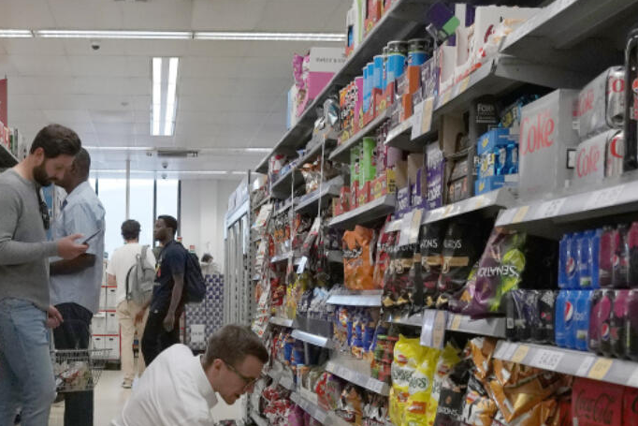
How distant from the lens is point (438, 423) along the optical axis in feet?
8.05

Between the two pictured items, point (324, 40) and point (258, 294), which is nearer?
point (258, 294)

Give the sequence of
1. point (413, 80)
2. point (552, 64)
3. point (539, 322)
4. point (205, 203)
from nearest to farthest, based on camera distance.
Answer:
point (539, 322), point (552, 64), point (413, 80), point (205, 203)

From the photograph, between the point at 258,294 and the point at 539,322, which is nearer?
the point at 539,322

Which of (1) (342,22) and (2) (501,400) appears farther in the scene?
(1) (342,22)

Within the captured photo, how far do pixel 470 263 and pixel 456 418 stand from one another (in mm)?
468

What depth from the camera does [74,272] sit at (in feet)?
15.5

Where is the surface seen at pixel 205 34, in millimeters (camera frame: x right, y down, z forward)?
(-1221, -1905, 8787)

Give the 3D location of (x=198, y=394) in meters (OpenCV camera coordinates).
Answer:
(-0.40, 0.61, 2.69)

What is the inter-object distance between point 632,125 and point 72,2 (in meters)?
7.07

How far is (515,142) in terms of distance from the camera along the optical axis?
7.70 feet

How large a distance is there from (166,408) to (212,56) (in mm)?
7378

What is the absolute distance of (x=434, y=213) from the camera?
2.62 m

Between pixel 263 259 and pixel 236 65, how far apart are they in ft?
13.1

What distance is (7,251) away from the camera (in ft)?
11.6

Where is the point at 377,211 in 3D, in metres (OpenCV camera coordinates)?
(0.25, -0.01, 3.56)

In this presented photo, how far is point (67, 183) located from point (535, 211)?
2653 millimetres

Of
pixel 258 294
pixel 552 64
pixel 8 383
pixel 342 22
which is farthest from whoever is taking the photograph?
pixel 342 22

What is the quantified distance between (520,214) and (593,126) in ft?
0.84

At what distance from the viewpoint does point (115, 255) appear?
9.13 metres

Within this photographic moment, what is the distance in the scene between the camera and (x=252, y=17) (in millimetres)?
8365

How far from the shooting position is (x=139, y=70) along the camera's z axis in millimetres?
10042

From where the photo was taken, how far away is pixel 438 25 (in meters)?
2.96
